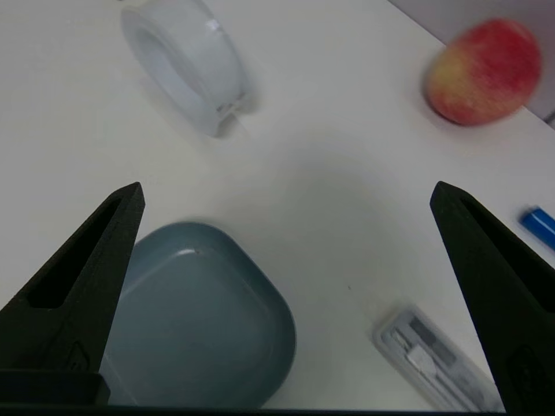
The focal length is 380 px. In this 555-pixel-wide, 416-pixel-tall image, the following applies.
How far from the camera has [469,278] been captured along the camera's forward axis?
9.9 cm

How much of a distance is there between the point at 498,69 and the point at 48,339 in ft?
1.07

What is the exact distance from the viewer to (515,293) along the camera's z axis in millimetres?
81

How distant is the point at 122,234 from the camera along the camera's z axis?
0.326 ft

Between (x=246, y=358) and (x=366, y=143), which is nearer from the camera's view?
(x=246, y=358)

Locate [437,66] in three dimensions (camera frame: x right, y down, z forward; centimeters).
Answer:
(13.0, -11.6, 31.3)

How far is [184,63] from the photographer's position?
9.19 inches

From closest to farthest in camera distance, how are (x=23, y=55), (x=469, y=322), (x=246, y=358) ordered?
(x=246, y=358), (x=469, y=322), (x=23, y=55)

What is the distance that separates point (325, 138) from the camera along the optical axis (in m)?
0.33

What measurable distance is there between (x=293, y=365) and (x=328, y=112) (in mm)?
212

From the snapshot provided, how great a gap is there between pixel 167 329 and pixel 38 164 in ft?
0.59

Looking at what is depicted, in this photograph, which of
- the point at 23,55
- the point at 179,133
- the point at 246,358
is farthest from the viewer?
the point at 23,55

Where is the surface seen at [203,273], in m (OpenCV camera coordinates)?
(-0.054, 0.047, 0.271)

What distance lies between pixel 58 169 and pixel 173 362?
0.18 m

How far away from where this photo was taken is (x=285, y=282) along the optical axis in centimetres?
27.6

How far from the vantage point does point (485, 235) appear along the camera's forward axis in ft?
0.32

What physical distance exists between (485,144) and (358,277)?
168 mm

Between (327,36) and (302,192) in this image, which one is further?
(327,36)

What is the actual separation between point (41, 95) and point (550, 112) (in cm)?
45.0

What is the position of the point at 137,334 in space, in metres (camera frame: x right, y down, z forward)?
(-0.097, 0.088, 0.252)

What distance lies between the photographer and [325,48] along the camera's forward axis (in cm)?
36.6

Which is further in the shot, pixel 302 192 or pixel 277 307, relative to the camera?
pixel 302 192

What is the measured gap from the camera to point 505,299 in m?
0.08
